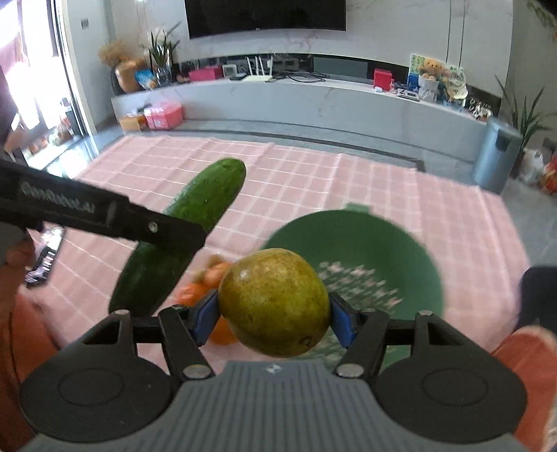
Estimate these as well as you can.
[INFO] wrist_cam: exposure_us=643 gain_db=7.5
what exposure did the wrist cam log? The logged exposure was 643 us.
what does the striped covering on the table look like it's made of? It looks like fabric.
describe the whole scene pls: A black gripper is in the foreground with a rounded yellow-green item between its jaws, over a table with a pink and white striped cover. A long dark green item, some orange round items and a round green container are nearby. Behind the table is a long pale counter with plants and assorted small objects on it.
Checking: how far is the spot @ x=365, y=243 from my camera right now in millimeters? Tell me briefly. The spot @ x=365, y=243 sits about 323 millimeters away.
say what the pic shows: A black gripper is at a round yellow-green fruit-like item above a table with a pink striped cover, with a round green container behind it.
